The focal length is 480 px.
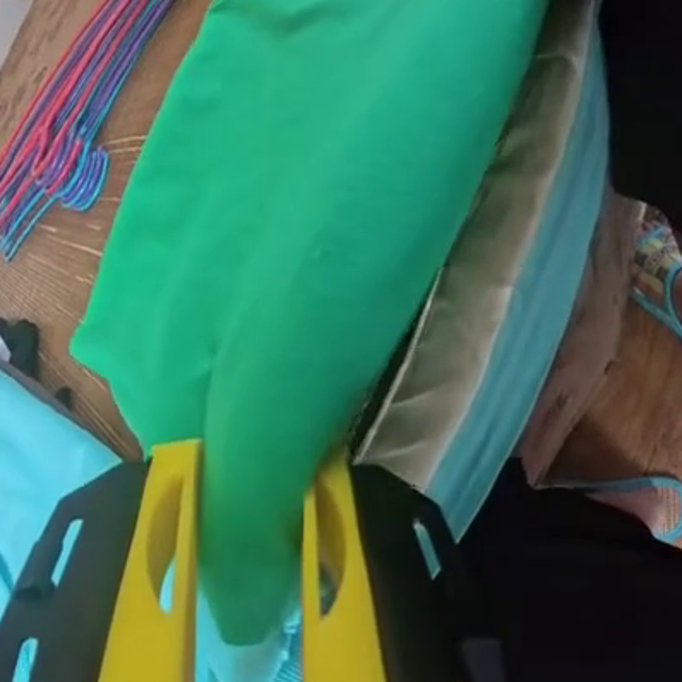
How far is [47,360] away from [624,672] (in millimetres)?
529

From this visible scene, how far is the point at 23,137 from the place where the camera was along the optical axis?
0.55 m

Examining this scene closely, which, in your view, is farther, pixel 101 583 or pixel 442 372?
pixel 442 372

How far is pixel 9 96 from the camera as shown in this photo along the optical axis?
3.609 ft

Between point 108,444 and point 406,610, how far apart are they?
32.0 cm

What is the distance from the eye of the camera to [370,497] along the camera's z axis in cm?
10.0

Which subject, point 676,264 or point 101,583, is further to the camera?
point 676,264

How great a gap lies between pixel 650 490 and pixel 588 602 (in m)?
0.51

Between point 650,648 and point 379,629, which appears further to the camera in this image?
point 650,648

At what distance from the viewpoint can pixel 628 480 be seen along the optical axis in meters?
0.59

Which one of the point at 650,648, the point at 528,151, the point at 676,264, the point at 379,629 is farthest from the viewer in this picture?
the point at 676,264

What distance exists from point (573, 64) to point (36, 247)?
2.013 ft

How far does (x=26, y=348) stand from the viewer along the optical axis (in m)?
0.46

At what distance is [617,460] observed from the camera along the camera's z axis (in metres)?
0.62

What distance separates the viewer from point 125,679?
0.06 metres

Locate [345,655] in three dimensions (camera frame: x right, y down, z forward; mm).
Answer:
(2, 48, 65)

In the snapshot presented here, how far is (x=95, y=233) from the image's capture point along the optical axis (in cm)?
43.5

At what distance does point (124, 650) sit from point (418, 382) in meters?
0.15

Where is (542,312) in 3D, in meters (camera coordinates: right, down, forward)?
(0.079, -0.013, 0.186)

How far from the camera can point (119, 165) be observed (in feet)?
1.45

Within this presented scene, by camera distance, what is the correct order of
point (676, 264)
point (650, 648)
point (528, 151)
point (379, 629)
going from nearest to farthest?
point (379, 629) < point (650, 648) < point (528, 151) < point (676, 264)

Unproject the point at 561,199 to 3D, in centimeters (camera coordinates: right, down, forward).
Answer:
(8.7, -5.8, 18.4)

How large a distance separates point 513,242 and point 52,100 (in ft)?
2.04
